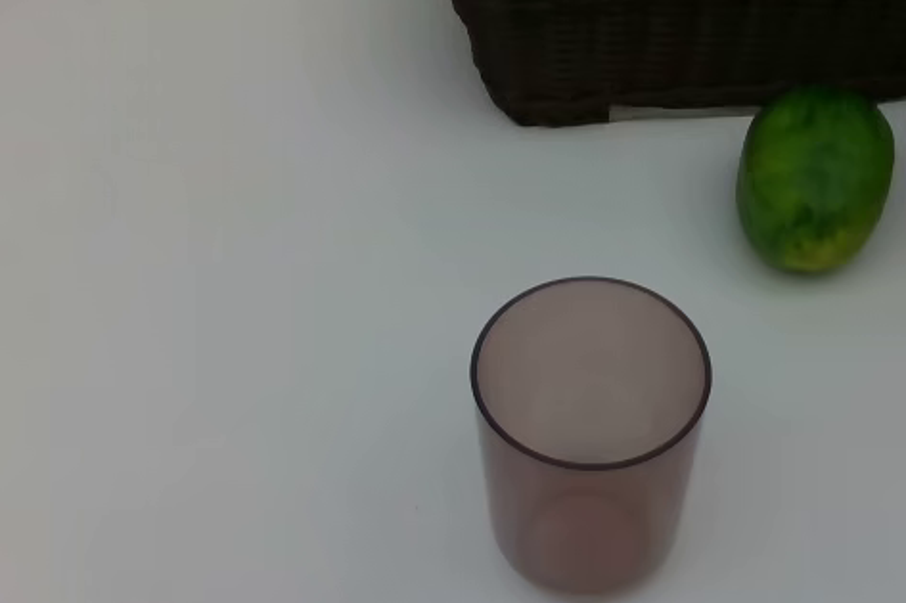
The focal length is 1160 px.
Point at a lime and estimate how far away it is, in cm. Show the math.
Position in the image: (813, 178)
Endpoints: (800, 274), (827, 89)
Size in pixels = √((827 − 800)² + (274 − 89)²) = 187 px
Actual size ≈ 7.5 cm
Depth = focal length × actual size ÷ size in pixels = 1160 × 7.5 ÷ 187 = 46.5 cm
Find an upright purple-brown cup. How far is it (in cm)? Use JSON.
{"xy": [592, 435], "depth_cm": 38.9}
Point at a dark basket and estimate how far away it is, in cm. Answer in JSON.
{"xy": [751, 12], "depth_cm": 49.9}
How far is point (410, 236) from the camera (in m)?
0.507
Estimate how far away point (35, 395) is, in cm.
45.9
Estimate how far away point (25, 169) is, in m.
0.533
